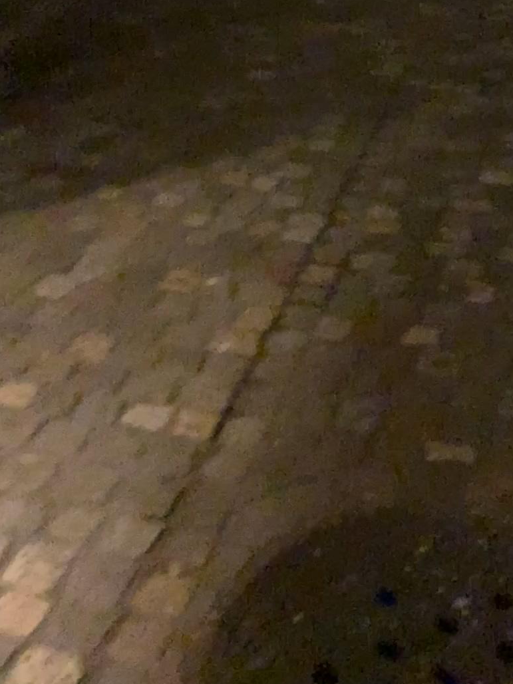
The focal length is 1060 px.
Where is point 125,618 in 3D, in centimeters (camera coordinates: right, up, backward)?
(-20, -41, -166)

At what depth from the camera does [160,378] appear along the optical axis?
2162 millimetres

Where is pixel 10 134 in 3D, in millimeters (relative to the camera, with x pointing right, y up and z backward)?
(-731, 620, -3193)

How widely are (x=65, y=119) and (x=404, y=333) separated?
153 cm

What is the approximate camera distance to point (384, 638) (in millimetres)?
1594

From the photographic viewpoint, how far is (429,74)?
373 centimetres

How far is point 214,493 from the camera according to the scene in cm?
188

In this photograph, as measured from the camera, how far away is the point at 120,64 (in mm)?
3741

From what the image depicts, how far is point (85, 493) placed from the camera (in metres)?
1.88

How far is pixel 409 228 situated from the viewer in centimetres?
269

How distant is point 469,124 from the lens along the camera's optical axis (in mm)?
3319

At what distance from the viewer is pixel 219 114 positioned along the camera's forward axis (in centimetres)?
337

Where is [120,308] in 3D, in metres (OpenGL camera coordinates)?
(-0.30, 0.07, -2.38)

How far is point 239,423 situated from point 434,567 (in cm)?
50
